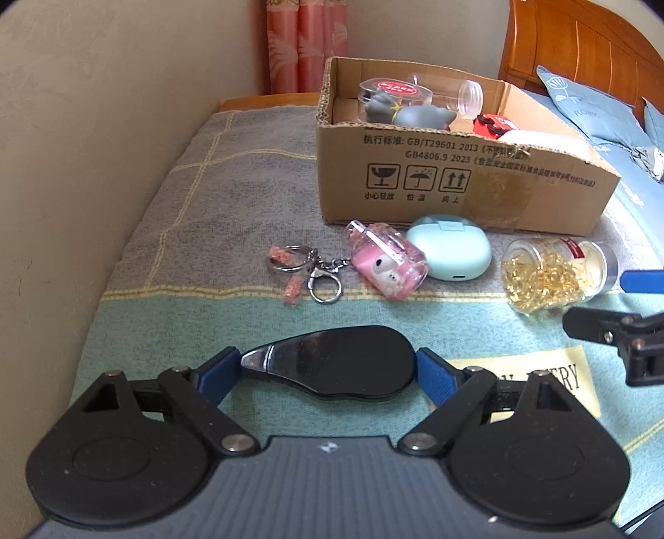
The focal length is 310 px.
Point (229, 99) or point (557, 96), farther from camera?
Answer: Point (557, 96)
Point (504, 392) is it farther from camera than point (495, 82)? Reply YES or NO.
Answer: NO
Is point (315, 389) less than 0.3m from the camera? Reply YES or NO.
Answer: YES
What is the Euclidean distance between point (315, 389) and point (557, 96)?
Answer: 1.369m
